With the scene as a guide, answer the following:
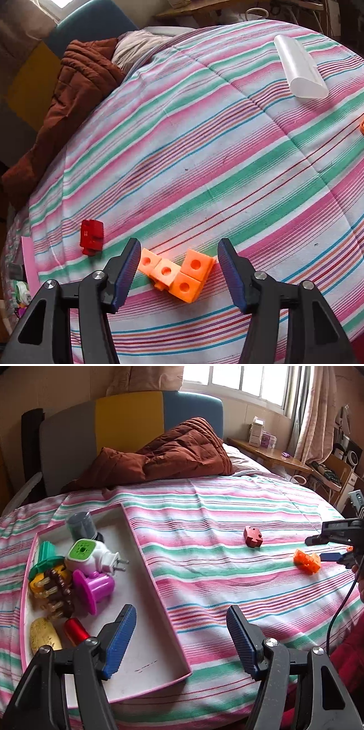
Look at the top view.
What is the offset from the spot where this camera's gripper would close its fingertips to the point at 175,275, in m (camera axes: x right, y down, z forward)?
(-0.003, 0.024, -0.009)

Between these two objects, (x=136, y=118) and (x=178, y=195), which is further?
(x=136, y=118)

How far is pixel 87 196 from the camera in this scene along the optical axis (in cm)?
23.2

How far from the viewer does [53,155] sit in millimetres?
337

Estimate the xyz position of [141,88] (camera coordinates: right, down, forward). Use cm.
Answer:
(-7.4, -17.5, 28.1)

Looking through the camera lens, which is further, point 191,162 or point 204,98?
point 204,98

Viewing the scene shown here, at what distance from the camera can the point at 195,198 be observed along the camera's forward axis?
162mm

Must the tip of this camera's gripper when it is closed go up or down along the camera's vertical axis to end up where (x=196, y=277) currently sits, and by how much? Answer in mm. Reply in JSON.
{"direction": "down", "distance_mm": 22}

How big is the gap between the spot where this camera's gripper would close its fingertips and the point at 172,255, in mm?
31

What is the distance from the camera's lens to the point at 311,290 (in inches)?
1.96

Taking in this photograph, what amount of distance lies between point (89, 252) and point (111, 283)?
14.6cm

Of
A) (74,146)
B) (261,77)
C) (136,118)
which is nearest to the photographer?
(261,77)

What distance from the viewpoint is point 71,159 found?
296mm

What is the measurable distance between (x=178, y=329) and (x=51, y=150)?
1.425ft

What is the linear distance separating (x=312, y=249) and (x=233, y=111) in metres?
0.163

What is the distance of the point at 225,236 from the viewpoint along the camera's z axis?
135 mm

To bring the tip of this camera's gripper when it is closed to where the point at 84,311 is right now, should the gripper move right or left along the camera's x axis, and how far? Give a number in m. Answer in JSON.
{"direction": "left", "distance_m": 0.037}

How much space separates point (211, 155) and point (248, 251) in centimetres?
9.9

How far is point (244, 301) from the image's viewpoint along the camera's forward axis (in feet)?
0.181

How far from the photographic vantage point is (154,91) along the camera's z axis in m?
0.260

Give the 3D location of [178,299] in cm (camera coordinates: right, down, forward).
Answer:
(-0.2, 10.3, 12.6)

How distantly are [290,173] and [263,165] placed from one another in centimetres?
2.6

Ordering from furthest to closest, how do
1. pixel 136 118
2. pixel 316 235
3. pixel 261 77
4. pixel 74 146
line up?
pixel 74 146, pixel 136 118, pixel 261 77, pixel 316 235

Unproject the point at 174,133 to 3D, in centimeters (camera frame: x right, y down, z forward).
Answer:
(-0.9, -6.0, 20.5)

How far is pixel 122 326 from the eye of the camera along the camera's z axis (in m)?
0.131

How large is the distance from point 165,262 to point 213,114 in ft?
0.550

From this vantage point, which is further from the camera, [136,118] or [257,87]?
[136,118]
